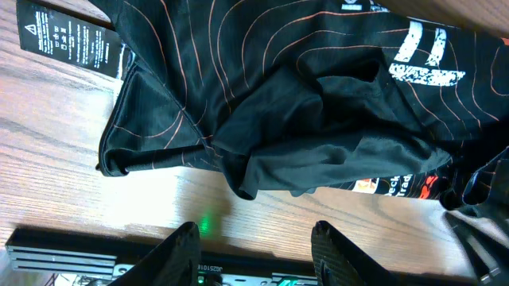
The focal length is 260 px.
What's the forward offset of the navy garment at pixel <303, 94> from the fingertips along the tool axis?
Close to 87 millimetres.
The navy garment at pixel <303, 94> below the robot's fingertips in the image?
No.
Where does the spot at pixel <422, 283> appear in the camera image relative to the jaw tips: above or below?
In the camera image, the spot at pixel <422, 283> is below the jaw tips.
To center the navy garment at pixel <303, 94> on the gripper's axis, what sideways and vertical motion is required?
Go 30 millimetres right and 29 millimetres up.
